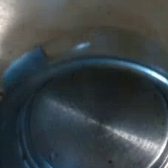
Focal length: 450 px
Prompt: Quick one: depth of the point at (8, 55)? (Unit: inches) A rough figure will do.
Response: 6 inches, roughly.

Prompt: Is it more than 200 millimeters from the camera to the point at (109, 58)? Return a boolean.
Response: false

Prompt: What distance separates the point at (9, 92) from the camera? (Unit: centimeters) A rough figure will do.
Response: Maybe 12 centimeters.

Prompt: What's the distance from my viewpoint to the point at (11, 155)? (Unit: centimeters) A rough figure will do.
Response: Roughly 13 centimeters from the viewpoint.

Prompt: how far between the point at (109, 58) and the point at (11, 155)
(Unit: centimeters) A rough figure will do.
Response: My estimate is 4 centimeters.

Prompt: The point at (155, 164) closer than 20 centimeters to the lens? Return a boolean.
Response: true

